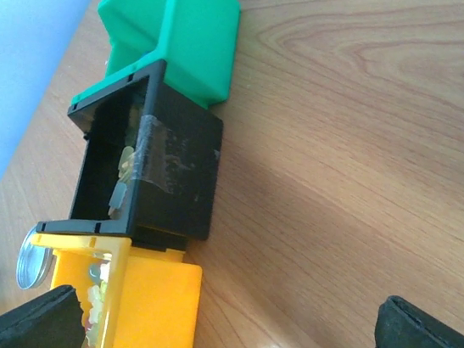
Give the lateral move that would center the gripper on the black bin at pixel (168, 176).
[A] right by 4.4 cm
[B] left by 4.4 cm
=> [B] left by 4.4 cm
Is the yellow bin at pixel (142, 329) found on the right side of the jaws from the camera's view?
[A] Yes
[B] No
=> [B] No
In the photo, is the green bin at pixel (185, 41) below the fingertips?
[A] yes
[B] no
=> [B] no
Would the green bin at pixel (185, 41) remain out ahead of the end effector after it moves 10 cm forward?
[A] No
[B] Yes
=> [B] Yes
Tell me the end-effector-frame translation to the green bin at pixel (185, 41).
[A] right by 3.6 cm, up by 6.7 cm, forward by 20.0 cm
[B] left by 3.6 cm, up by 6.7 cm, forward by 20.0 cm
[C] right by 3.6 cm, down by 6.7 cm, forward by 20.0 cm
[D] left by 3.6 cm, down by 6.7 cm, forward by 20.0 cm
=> [B] left by 3.6 cm, up by 6.7 cm, forward by 20.0 cm
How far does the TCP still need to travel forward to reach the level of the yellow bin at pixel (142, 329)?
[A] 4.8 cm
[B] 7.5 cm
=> [B] 7.5 cm
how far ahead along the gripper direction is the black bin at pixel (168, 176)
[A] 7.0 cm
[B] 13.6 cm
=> [B] 13.6 cm
